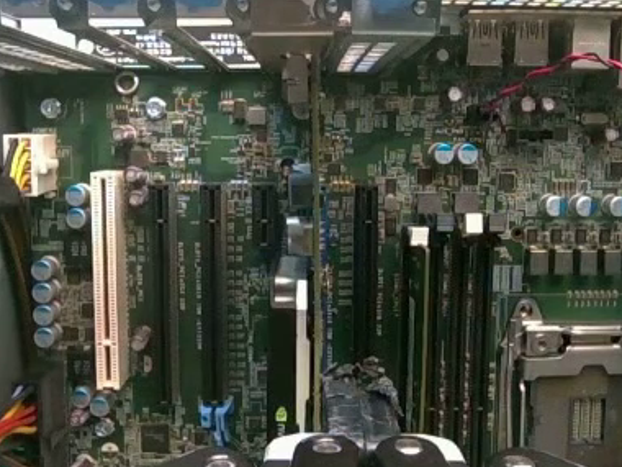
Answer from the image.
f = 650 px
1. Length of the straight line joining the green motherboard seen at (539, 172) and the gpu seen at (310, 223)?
About 11.4 cm
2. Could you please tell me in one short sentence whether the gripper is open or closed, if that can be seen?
Only part of the gripper is in view at the bottom edge, so I can't tell whether it is open or closed.
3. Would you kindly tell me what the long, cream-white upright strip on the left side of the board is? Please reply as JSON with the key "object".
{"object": "expansion card slot"}
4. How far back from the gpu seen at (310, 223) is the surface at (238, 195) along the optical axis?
About 6.3 cm
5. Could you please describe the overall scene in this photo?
The photo looks into an opened computer, where a green circuit board is filled with slots, capacitors and chips. A card stands upright in one of the slots near the middle, and coloured cables run along the left side. Parts of the gripper are visible along the bottom edge.
